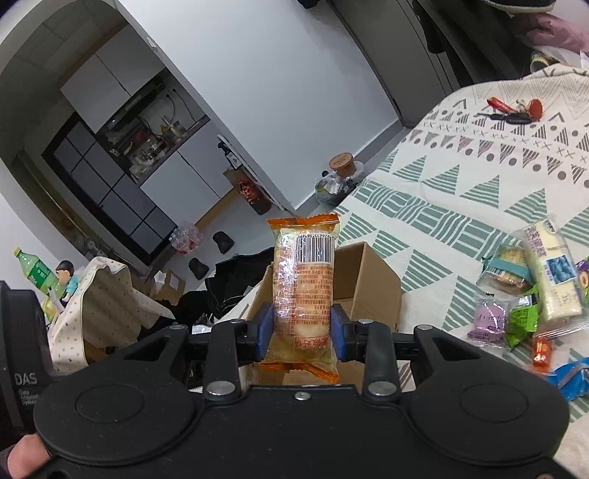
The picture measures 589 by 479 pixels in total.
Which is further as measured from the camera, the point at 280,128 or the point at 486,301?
the point at 280,128

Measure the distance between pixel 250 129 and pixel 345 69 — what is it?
2.176ft

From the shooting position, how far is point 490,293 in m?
0.237

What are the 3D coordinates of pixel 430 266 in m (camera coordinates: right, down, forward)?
(0.164, 0.032, 0.326)

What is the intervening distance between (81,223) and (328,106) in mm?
2845

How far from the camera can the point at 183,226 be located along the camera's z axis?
2276 mm

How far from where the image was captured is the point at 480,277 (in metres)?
0.260

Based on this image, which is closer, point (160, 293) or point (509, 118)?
point (509, 118)

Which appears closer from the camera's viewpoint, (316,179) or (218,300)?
(218,300)

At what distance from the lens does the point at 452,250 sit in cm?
32.0

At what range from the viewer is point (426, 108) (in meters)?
1.343

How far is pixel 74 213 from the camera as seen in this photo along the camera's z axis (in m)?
2.290

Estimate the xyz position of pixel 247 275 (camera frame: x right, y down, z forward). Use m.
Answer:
(-0.221, 0.136, 1.093)

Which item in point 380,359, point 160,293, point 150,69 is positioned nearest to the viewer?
point 380,359

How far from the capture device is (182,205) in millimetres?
2428

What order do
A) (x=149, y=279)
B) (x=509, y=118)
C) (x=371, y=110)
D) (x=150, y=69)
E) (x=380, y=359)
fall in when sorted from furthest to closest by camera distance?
(x=149, y=279)
(x=150, y=69)
(x=371, y=110)
(x=509, y=118)
(x=380, y=359)

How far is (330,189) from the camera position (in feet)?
4.476

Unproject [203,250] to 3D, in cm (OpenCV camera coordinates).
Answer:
(-81.9, 6.4, 216.2)

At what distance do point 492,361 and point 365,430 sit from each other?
0.141 feet

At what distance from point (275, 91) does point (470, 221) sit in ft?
4.089

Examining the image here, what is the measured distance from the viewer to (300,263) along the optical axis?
0.149 meters

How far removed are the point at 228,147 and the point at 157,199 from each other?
1.194m

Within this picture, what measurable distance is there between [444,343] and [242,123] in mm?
1383
